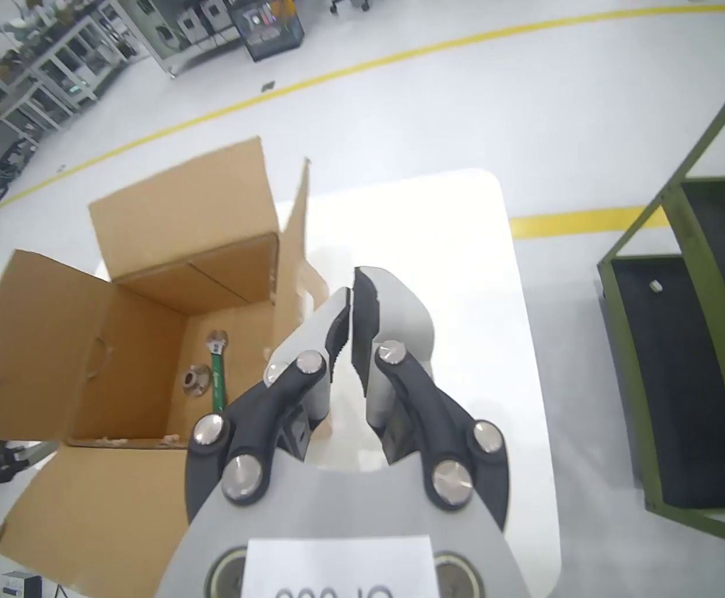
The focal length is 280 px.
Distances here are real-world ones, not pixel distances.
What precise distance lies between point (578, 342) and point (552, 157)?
914mm

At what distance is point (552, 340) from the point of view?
939 mm

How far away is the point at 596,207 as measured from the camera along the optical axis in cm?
110.5

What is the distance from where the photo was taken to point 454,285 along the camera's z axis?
1.501ft

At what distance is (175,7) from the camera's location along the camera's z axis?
2179mm

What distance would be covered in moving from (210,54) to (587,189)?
3858mm

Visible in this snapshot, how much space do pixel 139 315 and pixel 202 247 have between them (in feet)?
0.65

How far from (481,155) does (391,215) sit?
46.82 inches

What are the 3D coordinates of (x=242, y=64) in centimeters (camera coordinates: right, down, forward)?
(-117.8, -228.7, 246.0)

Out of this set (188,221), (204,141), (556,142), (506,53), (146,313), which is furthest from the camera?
(204,141)

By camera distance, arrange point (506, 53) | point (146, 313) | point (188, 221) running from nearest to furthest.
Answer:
point (188, 221) < point (146, 313) < point (506, 53)

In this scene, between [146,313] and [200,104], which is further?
[200,104]

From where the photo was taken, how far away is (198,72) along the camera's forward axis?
2638mm

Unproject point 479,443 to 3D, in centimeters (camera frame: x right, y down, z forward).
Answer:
(2.9, 3.6, 7.0)

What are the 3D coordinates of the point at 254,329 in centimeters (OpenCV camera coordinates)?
(-19.6, 5.4, 48.5)

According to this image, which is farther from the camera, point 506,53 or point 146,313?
point 506,53

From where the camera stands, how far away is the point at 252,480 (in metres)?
0.06

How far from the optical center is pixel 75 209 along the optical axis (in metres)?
2.15

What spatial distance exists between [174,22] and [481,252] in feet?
12.16

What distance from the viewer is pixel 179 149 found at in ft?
6.81

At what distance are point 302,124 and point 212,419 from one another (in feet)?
7.21

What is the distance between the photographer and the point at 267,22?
83.70 inches

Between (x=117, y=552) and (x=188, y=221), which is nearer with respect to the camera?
(x=117, y=552)
